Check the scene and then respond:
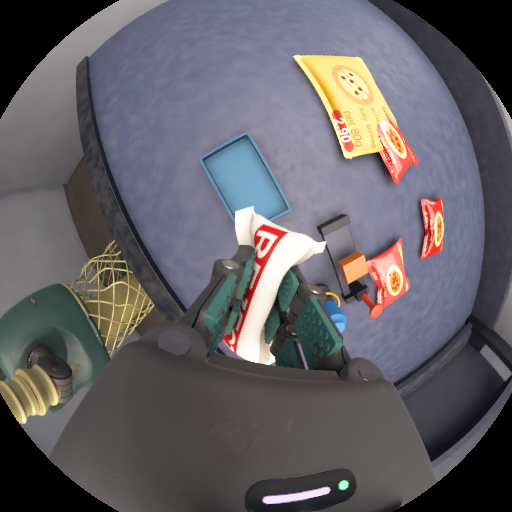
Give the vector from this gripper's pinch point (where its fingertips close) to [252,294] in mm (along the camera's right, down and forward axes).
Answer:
(-5, -2, -22)

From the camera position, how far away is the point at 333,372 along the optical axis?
4.1 centimetres

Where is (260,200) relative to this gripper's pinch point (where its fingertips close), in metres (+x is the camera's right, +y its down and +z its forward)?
(0.008, -0.150, 0.254)

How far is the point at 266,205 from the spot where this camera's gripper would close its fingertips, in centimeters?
29.3

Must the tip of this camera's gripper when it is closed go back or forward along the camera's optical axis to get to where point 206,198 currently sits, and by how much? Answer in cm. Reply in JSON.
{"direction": "forward", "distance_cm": 25.6}

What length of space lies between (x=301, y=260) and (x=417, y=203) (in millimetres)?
555

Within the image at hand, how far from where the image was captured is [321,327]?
0.064 m

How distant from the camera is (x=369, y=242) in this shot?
402 mm

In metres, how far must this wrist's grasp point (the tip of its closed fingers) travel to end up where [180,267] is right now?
0.373

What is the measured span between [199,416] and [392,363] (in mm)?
1038

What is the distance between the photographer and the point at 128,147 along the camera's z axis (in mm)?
335

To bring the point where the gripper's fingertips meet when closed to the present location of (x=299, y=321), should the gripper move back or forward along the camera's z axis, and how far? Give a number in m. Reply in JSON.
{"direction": "back", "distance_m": 0.044}

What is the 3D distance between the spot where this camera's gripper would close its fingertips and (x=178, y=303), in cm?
41.2

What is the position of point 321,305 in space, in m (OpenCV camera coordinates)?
(0.031, 0.023, 0.077)

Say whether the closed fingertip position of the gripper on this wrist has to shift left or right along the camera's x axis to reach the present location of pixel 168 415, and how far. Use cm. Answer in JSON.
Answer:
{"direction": "left", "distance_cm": 1.6}

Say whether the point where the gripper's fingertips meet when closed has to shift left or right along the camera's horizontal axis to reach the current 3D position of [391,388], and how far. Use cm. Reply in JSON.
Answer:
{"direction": "right", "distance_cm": 3.7}

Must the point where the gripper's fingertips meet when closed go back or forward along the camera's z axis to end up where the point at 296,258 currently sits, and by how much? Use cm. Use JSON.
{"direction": "back", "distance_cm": 2.6}

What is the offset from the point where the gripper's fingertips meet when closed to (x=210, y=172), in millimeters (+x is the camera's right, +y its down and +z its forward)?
(-107, -217, 235)

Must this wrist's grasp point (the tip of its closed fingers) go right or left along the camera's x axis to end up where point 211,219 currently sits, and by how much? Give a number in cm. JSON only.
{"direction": "left", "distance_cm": 10.8}

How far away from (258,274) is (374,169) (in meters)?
0.454
